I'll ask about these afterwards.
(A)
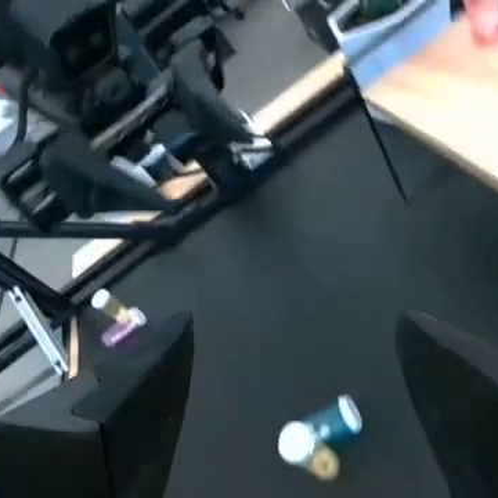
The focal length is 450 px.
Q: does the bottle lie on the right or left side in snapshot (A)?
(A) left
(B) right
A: B
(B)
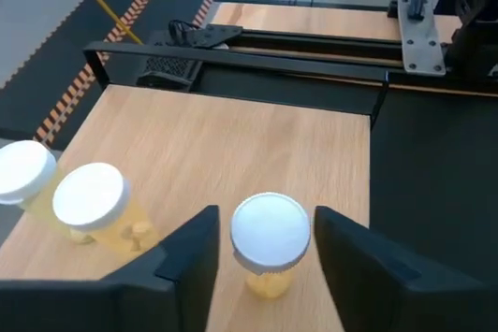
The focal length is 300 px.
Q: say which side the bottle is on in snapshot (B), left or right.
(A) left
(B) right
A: A
